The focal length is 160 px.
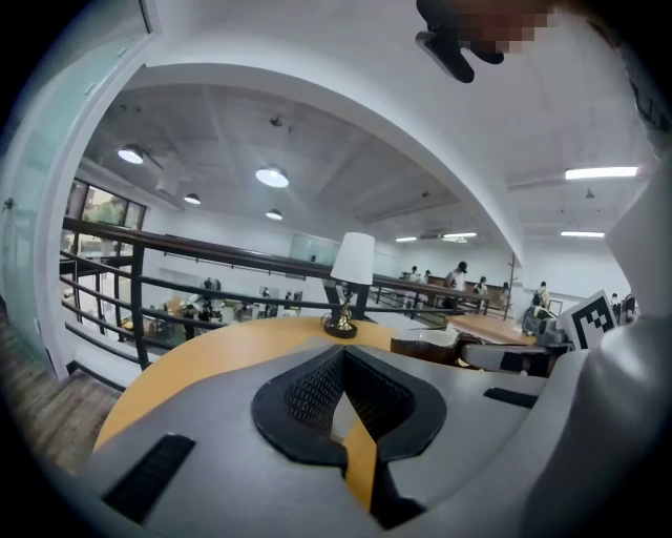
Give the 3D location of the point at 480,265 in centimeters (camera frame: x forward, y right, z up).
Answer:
(451.8, 489.7, 11.0)

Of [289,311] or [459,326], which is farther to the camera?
[289,311]

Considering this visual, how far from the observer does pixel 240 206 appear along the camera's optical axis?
4.728 metres

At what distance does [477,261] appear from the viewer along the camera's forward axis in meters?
4.626

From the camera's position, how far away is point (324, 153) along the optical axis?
3.086m

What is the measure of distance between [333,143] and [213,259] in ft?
10.810

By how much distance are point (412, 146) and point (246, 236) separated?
18.412 ft

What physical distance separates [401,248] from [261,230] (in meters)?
5.856

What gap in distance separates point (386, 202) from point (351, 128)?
2.761 meters

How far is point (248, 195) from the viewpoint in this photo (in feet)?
15.319

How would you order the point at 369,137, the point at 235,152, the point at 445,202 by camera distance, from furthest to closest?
the point at 445,202 → the point at 235,152 → the point at 369,137

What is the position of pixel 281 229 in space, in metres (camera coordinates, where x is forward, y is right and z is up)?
(5.586, -2.148, 1.435)

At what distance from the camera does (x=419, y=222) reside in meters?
5.317

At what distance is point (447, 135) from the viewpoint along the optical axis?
1.235 m

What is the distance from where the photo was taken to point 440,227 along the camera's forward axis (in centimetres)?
518.4

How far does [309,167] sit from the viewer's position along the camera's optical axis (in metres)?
3.627

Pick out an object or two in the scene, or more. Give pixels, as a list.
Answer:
- black railing (138,282)
